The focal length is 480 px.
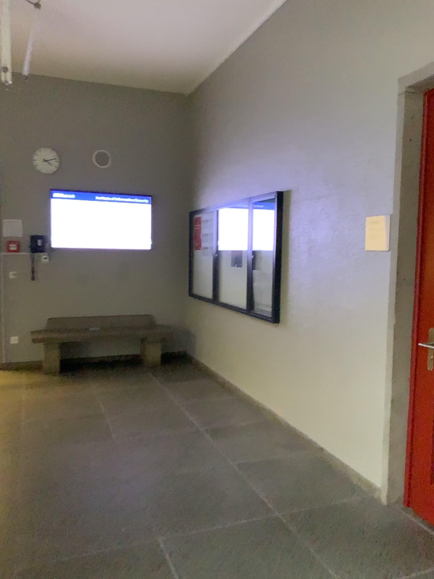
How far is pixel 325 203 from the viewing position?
3.43 m

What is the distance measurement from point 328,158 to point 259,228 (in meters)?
1.15

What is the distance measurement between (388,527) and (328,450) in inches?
32.3

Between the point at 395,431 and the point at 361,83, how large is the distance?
213 centimetres

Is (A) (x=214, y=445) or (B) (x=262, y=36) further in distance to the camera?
(B) (x=262, y=36)

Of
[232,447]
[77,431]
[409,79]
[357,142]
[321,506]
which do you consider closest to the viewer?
[409,79]

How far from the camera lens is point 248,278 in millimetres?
4617

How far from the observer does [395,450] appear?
2.80 m

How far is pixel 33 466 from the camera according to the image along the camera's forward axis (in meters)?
3.26

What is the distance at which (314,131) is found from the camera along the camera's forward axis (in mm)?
3545

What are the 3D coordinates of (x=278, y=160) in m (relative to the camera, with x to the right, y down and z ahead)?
(0.53, -1.04, 4.09)

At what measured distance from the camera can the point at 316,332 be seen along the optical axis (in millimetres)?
3547

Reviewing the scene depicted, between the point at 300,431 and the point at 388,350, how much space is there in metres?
1.30

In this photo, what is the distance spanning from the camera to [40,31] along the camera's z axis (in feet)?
13.0

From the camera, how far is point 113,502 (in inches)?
111

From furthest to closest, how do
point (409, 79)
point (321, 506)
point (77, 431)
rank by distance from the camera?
point (77, 431) > point (321, 506) > point (409, 79)

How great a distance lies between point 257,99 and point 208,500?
3396mm

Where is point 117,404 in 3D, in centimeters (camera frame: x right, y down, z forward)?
(-93, 114, 452)

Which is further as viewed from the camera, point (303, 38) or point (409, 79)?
point (303, 38)

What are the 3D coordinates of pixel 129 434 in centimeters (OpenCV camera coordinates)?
(-70, 120, 383)

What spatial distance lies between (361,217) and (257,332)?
5.87 ft

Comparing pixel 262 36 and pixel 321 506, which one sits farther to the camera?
pixel 262 36

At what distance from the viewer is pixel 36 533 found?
2492 millimetres
